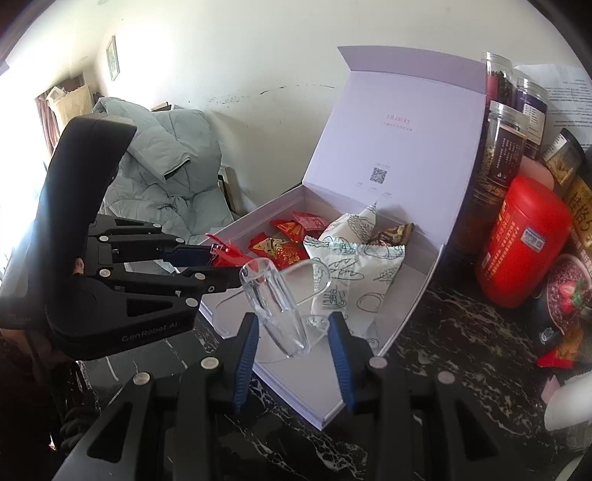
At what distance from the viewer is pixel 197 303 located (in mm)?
118

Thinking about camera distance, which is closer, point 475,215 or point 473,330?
point 473,330

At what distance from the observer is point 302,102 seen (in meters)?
0.510

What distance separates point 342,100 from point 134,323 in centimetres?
38.2

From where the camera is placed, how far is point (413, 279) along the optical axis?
264mm

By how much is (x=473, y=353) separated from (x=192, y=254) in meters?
0.298

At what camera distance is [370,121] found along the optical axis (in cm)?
29.1

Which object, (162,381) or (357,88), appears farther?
(357,88)

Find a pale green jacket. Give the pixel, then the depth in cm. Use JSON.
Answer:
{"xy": [169, 173], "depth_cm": 61.1}

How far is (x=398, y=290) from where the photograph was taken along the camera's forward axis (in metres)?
0.254

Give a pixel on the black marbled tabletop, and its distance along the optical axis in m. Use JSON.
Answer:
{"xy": [465, 336], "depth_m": 0.197}

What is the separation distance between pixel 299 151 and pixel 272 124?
11.4 cm

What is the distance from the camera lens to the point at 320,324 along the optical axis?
19.7 centimetres

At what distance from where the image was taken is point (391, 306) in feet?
0.786

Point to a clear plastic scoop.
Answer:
(273, 302)

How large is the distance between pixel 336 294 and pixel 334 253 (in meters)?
0.036

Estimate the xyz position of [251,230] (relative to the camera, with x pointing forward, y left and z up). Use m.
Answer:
(0.312, 0.059, 0.013)

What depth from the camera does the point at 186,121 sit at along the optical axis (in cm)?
70.0

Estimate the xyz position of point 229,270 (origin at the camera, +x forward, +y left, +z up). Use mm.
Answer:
(166, 49, -22)

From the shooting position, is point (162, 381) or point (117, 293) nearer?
point (162, 381)
